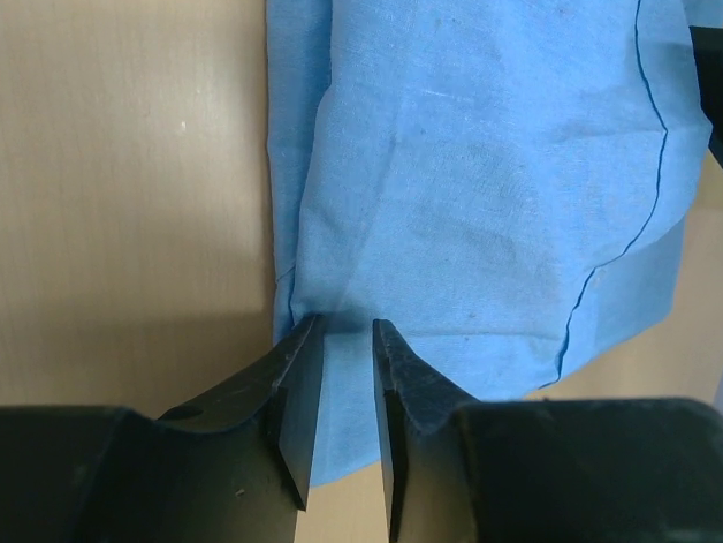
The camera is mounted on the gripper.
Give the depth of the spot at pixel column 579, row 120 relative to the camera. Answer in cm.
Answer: 17.5 cm
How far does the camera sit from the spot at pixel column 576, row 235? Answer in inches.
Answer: 7.5 in
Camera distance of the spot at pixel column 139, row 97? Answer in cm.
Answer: 10.5 cm
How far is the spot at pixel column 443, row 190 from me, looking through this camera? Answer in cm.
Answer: 14.9 cm
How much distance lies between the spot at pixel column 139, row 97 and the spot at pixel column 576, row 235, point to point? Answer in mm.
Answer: 170 mm
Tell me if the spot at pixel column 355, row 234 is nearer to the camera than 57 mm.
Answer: no
